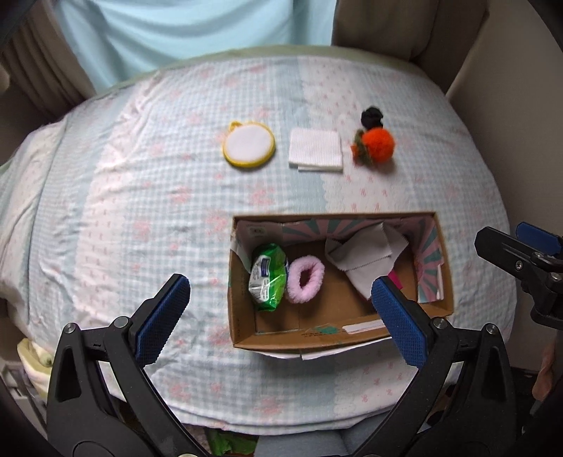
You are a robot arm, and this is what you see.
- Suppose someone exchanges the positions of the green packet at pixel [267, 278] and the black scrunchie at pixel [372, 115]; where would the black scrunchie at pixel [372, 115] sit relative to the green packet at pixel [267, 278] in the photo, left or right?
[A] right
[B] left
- [B] left
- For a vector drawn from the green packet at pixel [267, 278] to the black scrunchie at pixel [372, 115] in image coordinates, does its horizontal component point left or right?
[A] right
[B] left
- [A] right
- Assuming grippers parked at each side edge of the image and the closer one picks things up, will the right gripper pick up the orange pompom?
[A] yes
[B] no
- [A] yes
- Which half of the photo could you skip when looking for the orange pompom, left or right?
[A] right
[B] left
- [B] left
